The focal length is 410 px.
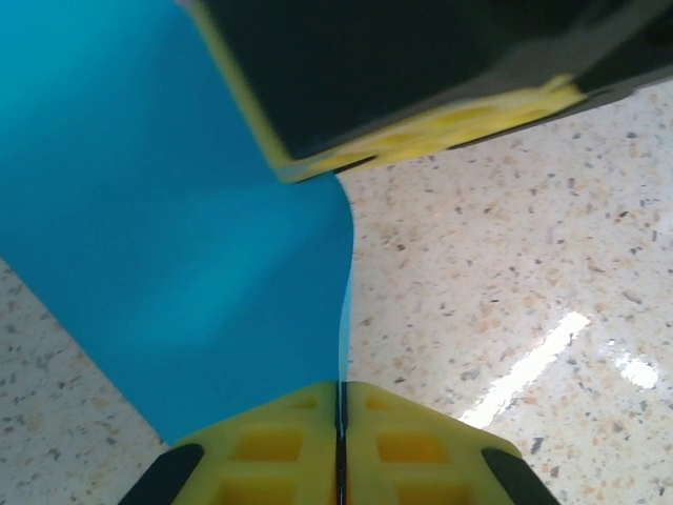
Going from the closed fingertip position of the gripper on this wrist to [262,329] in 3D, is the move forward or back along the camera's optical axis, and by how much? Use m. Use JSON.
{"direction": "forward", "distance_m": 0.031}

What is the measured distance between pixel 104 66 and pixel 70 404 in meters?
0.11

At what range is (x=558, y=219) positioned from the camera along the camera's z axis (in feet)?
0.43

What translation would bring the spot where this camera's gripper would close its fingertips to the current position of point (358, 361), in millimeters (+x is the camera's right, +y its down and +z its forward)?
(5, -1, 32)

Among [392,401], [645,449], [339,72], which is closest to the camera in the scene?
[339,72]

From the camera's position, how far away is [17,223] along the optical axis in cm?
12.7

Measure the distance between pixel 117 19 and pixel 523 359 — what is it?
0.17 meters

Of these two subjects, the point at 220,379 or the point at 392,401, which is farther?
the point at 220,379

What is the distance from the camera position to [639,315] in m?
0.13

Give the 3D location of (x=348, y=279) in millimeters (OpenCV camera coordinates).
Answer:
(4, 9, 128)

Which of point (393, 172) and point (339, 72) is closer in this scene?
point (339, 72)

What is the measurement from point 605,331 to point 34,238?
7.11 inches

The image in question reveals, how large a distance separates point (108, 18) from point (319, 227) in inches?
3.79

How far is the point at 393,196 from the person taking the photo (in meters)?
0.13

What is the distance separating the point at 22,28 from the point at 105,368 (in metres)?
0.11

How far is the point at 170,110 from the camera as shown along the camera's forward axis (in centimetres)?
12.9

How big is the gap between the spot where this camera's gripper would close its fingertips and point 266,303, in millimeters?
43

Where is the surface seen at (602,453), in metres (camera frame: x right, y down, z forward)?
(0.080, 0.061, 0.122)

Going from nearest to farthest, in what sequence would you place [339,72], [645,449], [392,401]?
[339,72] → [392,401] → [645,449]

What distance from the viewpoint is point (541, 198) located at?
13.0 centimetres

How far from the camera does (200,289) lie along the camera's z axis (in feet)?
0.41

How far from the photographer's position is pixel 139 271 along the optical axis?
0.13 m

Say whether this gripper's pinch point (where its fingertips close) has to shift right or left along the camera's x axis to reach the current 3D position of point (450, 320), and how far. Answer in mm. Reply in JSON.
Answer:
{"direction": "right", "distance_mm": 34}

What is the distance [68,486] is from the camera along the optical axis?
12.2 cm

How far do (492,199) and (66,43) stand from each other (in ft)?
0.48

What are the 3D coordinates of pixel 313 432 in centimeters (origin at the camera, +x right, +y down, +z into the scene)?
(-0.4, 3.0, 6.7)

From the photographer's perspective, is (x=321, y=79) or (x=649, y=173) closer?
(x=321, y=79)
